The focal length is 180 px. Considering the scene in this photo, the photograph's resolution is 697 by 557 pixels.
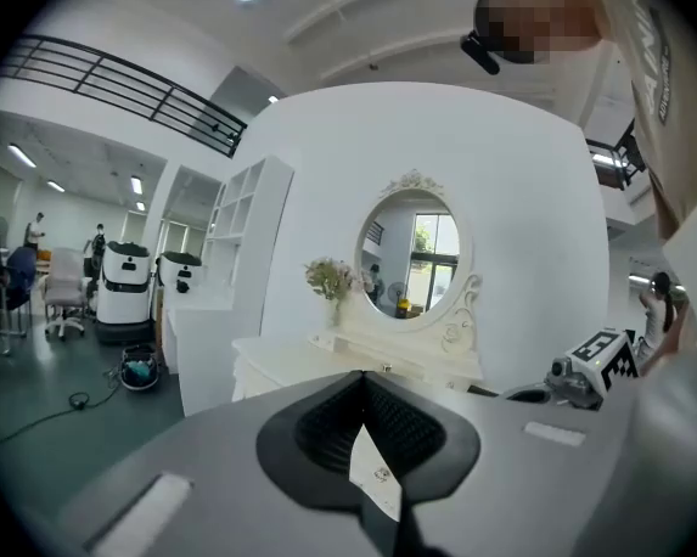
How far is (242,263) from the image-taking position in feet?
3.80

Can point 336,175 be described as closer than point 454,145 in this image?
No

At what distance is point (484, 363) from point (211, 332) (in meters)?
1.46

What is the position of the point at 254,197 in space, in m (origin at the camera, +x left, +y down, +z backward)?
(0.648, -0.559, -1.150)

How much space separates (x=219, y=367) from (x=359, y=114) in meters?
2.01

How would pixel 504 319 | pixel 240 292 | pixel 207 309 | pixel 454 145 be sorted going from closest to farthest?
pixel 504 319
pixel 454 145
pixel 207 309
pixel 240 292

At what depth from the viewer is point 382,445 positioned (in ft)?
0.25

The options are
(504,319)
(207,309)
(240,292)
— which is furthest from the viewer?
(240,292)

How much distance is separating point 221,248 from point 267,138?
5.036 feet

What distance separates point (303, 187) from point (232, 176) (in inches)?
34.73

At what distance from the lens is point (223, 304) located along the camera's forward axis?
116.4cm

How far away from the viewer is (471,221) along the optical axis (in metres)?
0.62

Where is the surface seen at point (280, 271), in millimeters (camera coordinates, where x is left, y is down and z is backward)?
(479, -49, -1259)

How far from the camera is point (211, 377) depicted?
0.99 metres

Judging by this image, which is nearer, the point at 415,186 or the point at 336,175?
the point at 415,186

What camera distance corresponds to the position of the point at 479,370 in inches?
19.25

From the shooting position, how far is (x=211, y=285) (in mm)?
1453

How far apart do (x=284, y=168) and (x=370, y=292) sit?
1.19 meters

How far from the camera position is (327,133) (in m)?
1.21

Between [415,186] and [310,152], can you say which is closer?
[415,186]

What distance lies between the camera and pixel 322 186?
1133 mm

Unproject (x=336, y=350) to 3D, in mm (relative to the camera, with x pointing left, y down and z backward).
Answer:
(54, 311, -754)

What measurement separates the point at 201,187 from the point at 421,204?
144.58 inches
